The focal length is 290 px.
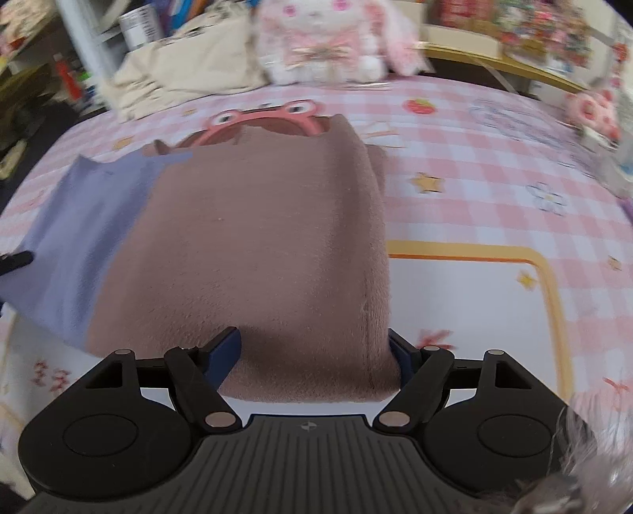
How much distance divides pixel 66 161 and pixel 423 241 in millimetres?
568

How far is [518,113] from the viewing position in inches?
11.00

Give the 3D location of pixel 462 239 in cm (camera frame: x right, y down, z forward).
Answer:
(11.0, -1.8, 18.9)

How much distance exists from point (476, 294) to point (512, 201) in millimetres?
104

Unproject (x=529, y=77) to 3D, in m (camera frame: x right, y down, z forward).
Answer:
(0.348, -0.296, 0.294)

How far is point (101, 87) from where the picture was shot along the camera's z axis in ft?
1.216

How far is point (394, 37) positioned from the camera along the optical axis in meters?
0.270

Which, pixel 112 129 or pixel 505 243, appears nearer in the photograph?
pixel 505 243

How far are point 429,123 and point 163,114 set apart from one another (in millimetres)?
371

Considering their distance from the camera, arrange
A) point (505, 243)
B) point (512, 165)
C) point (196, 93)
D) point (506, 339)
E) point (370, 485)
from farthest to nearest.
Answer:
point (196, 93)
point (512, 165)
point (505, 243)
point (506, 339)
point (370, 485)

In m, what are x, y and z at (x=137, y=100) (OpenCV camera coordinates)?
(-0.284, -0.273, 0.373)

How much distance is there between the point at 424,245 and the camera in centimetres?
19.1

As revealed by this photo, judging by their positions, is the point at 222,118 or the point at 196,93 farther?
the point at 196,93

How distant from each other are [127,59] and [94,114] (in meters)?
0.215

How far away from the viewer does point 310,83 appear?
33.2 cm

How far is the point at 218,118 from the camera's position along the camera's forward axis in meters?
0.324

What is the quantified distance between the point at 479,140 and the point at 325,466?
317mm

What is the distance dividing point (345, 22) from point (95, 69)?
1.577 feet

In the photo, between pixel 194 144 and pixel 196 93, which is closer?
pixel 194 144

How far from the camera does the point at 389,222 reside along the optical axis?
20.5cm

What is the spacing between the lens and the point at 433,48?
31.5 centimetres

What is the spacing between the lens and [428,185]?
0.221 metres

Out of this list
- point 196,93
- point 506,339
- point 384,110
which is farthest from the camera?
point 196,93
